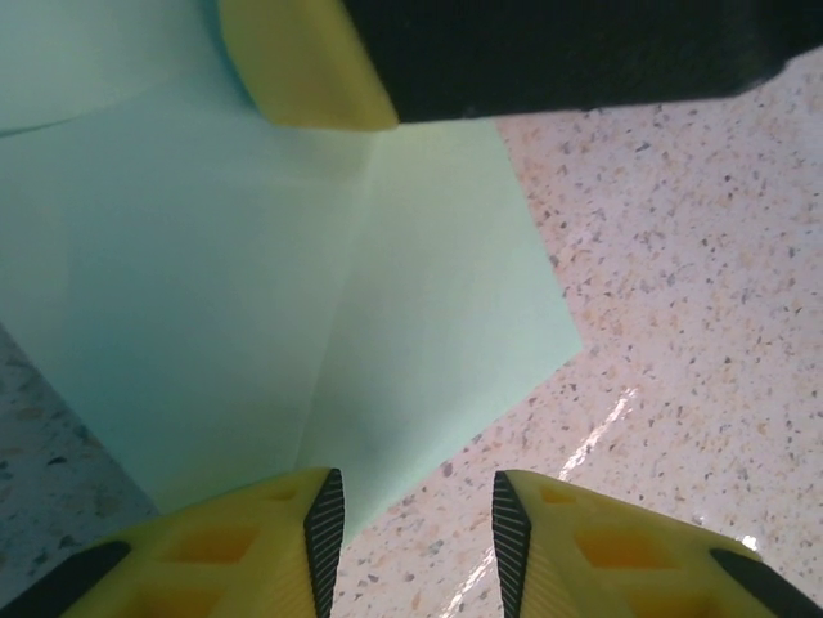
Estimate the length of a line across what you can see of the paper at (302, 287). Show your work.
True size ≈ 9.8 cm
Opposite edges: (54, 384), (523, 203)
Size in the image = √((523 − 54)² + (384 − 203)²) = 503 px
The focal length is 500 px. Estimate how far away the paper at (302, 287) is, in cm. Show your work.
Distance from the camera = focal length × true size / size in the image = 500 × 9.8 / 503 = 9.7 cm
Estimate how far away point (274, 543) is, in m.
0.06
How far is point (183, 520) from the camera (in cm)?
6.8
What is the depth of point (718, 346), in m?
0.16
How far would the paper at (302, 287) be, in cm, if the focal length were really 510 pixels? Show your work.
Distance from the camera = focal length × true size / size in the image = 510 × 9.8 / 503 = 9.9 cm
